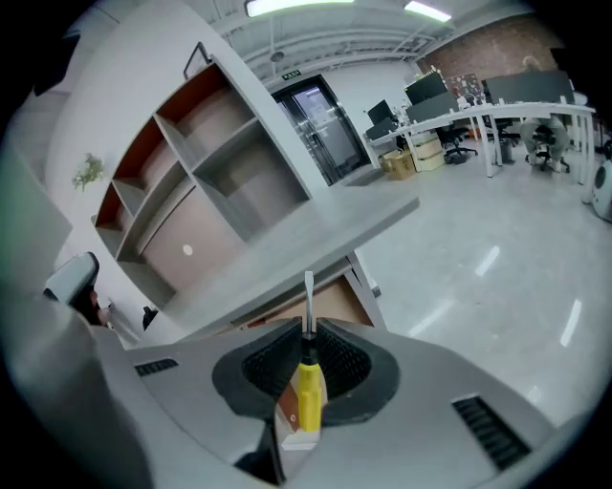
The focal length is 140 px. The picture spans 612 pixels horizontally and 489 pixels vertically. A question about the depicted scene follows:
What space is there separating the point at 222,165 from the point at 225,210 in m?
0.175

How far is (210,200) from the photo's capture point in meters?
0.371

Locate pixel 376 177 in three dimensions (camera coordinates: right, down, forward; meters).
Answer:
(1.561, -1.609, 3.018)

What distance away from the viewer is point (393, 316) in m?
0.689

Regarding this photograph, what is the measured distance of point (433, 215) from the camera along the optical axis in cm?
109.1

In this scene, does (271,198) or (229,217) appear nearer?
(229,217)

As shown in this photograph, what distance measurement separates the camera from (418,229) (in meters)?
1.078

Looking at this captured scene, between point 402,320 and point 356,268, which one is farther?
point 402,320

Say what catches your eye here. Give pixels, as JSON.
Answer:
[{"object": "grey tabletop", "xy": [286, 243]}, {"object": "screwdriver", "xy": [309, 395]}, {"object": "open wooden drawer", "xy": [329, 300]}]

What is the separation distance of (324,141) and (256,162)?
3.177m

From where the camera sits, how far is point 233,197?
0.491 meters

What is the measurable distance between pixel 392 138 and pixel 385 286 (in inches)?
108.64

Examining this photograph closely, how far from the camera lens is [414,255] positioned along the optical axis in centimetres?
91.4

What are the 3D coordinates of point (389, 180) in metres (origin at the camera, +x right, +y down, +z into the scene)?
(1.570, -1.293, 2.479)

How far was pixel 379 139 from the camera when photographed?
7.788 feet

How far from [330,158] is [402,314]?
131.94 inches

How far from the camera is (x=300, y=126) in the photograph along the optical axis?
2.610 m

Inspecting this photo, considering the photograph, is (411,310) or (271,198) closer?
(271,198)
